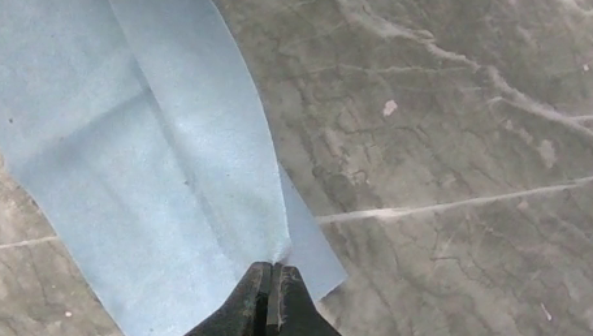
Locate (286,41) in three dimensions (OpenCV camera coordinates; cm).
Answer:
(-0.3, -4.0, 18.4)

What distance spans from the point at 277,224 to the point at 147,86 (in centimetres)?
6.2

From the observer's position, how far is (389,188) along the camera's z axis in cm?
18.6

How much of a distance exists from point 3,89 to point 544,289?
189 millimetres

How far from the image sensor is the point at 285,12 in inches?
7.24

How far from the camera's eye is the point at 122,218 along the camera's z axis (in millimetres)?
183

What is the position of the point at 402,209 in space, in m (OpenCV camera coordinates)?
(0.035, 0.014, 0.186)

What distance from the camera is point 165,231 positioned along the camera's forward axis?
0.602ft

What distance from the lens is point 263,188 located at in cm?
16.8

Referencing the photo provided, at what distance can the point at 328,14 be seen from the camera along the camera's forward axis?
0.184 m

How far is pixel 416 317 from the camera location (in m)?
0.186

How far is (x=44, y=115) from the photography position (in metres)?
0.182

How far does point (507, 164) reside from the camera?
0.612 ft

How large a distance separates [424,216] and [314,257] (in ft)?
0.128

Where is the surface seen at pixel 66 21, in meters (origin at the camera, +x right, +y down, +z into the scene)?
(-0.073, -0.046, 0.182)

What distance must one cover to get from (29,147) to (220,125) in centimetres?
6.4

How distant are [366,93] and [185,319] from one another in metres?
0.095

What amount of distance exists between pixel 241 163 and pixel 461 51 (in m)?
0.080
